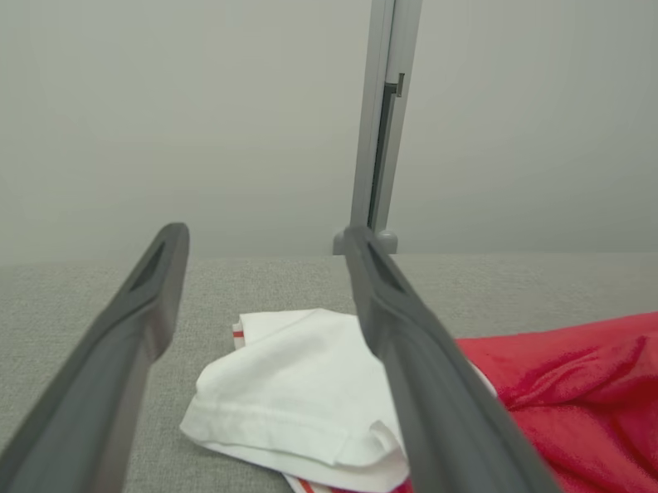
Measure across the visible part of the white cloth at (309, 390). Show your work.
Real size ≈ 8.5 cm
Endpoints: (287, 473), (332, 312)
Apparent size = sqrt((332 - 287)^2 + (473 - 312)^2) = 167 px
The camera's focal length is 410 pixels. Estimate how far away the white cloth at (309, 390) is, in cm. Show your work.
Distance from the camera = focal length * real size / apparent size = 410 * 8.5 / 167 = 20.9 cm
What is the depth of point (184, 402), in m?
0.236
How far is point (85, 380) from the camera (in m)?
0.063
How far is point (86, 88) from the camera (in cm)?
60.6
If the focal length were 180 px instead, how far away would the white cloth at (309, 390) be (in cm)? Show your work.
Distance from the camera = focal length * real size / apparent size = 180 * 8.5 / 167 = 9.2 cm
